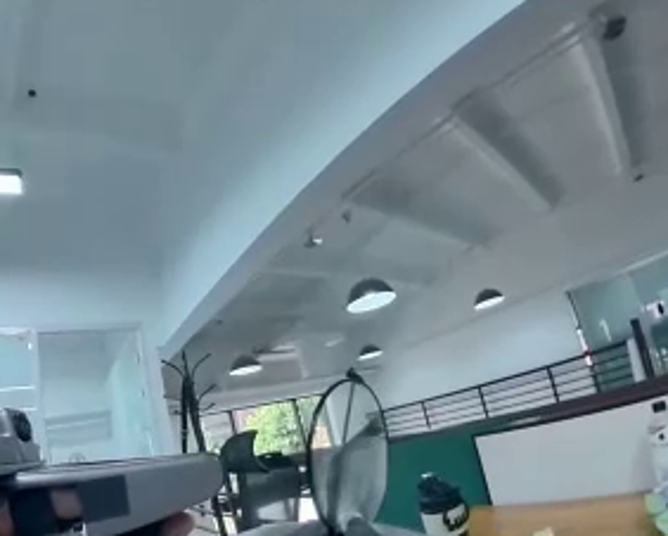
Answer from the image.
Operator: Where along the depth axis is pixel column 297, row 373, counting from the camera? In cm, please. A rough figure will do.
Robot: 583 cm
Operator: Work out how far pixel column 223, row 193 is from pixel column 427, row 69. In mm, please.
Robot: 1492 mm
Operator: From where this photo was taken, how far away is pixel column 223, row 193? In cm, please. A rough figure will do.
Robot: 227 cm
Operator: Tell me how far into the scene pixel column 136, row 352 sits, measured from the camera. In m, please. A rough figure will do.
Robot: 2.90 m
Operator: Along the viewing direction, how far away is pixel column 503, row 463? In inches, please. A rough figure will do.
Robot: 31 in
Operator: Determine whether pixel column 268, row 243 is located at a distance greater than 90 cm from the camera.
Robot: yes
